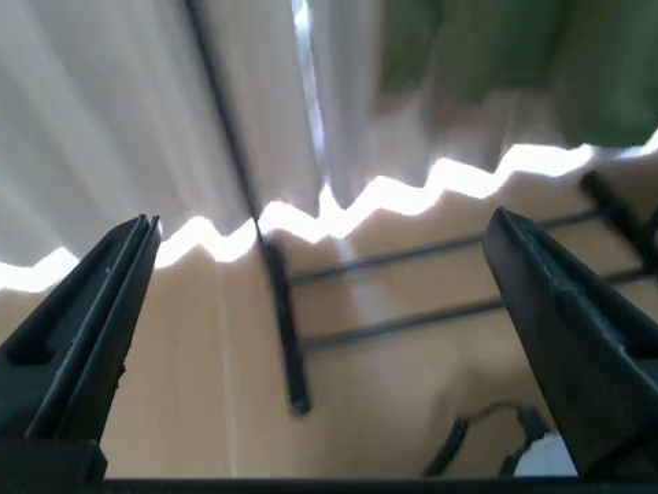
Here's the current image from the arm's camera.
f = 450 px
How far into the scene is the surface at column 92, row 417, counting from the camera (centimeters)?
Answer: about 11.6 cm
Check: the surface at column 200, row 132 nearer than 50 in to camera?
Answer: yes
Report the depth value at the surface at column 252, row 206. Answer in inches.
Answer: about 40.5 in
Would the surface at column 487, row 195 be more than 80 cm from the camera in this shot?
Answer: yes
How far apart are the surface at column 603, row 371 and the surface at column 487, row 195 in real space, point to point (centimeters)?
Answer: about 103.3 cm
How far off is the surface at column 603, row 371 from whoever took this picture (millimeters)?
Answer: about 117 mm
